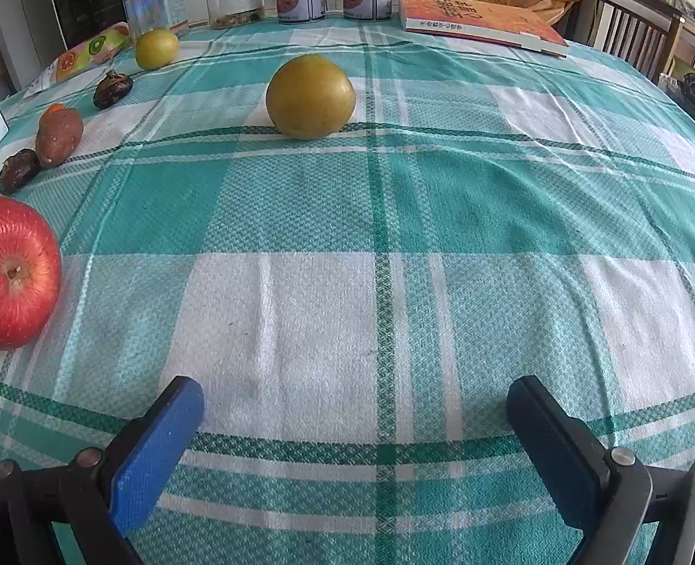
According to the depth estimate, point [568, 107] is 227 mm from the camera.
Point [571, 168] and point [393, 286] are 144 mm apart.
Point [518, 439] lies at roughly 98 mm from the camera.
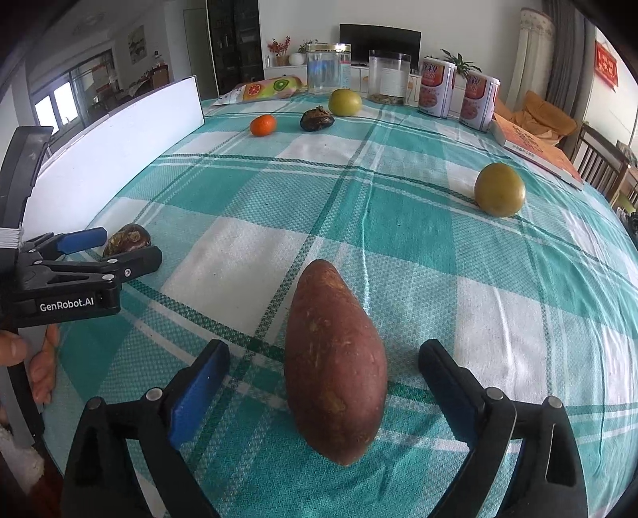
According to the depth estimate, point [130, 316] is 121 mm from the camera.
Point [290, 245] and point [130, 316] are 118 mm apart.
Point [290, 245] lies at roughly 153 mm from the camera.
